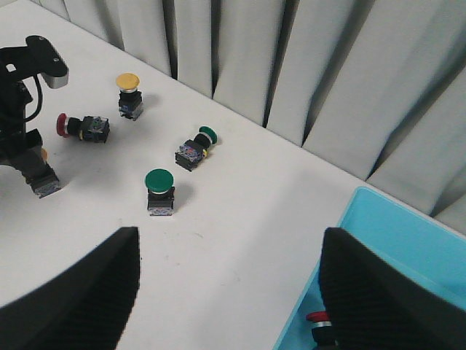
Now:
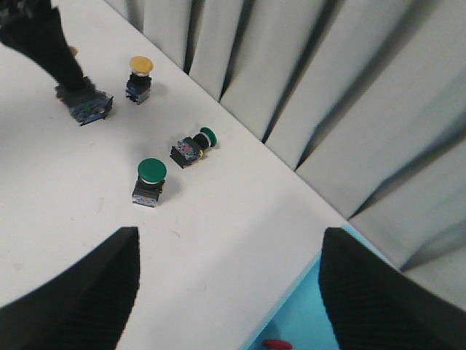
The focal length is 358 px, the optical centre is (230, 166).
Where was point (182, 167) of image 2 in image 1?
[190, 170]
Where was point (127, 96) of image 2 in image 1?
[122, 115]
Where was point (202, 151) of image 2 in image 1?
[205, 150]
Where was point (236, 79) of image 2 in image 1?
[222, 73]
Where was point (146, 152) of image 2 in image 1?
[152, 165]
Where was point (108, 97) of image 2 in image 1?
[103, 120]
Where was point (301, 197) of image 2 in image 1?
[313, 170]
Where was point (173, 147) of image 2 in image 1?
[176, 153]
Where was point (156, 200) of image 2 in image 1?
[171, 208]
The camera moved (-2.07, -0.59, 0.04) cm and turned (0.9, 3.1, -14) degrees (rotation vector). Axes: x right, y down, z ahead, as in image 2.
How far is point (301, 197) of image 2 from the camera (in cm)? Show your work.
In image 1: (313, 170)
Lens distortion: small
Corrected for the turn = (313, 170) rotated by (-0.9, -3.1, 14) degrees = (289, 193)
Shift in x = 289 - 301 = -12 px
Pixels from centre = 289 - 230 = 59 px
Depth = (focal length * move right - pixels from centre * move ahead) / shift = (358 * (-2.07) - 59 * 0.04) / (-12) = (-741.06 - 2.36) / (-12) = -743.42 / (-12) = 62.0 cm
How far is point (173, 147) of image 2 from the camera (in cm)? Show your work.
In image 1: (176, 153)
Lens distortion: small
Corrected for the turn = (176, 153) rotated by (-0.9, -3.1, 14) degrees = (160, 143)
Shift in x = 160 - 173 = -13 px
Pixels from centre = 160 - 230 = -70 px
Depth = (focal length * move right - pixels from centre * move ahead) / shift = (358 * (-2.07) - (-70) * 0.04) / (-13) = (-741.06 - (-2.8)) / (-13) = -738.26 / (-13) = 56.8 cm
